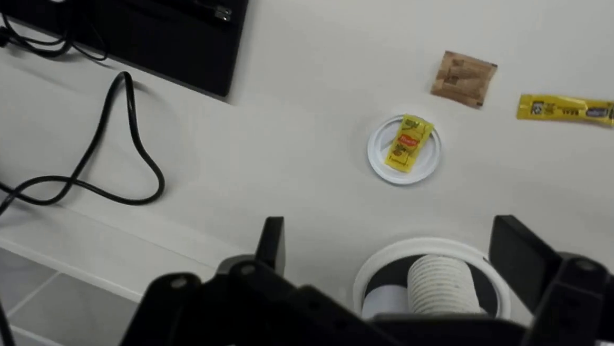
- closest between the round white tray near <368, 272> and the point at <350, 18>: the point at <350, 18>
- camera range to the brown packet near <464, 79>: 44 centimetres
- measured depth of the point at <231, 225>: 61 centimetres
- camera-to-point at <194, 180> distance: 59 centimetres
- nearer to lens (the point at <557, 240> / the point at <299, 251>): the point at <557, 240>
